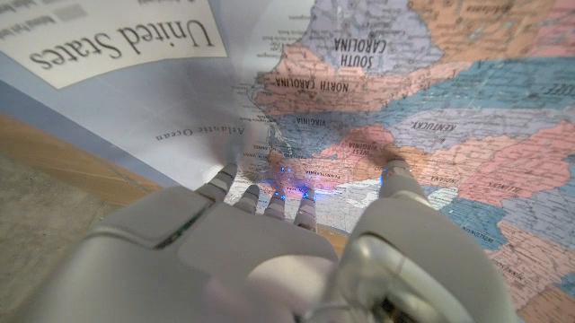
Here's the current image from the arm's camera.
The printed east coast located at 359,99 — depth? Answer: Approx. 3.4 inches.
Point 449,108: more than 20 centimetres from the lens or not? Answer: No.
